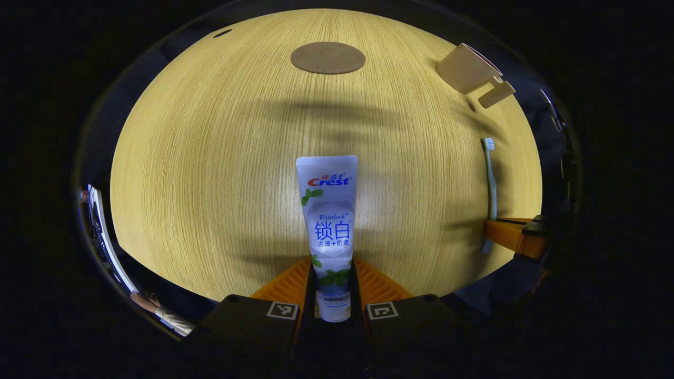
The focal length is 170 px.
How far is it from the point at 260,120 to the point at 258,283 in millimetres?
207

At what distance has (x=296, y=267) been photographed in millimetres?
116

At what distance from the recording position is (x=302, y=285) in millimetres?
93

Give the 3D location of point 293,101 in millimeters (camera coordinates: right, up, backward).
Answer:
(-46, 111, -150)

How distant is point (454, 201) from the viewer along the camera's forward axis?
17.8 centimetres

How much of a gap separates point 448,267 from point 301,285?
21.5 centimetres

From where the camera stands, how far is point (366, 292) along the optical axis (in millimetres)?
83

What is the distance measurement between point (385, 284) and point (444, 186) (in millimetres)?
151

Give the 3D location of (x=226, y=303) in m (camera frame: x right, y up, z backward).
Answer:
(-0.060, -0.068, -0.057)

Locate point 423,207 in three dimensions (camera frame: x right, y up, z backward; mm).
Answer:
(98, -17, -172)

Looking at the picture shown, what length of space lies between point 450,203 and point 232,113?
28.7 cm

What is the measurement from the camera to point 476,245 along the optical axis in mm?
189

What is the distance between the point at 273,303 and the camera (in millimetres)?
65

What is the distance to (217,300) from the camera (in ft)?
0.495

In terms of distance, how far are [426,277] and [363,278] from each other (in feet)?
0.481

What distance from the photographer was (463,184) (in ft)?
0.586

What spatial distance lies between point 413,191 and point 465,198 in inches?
3.66

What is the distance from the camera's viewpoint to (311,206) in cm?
10.3
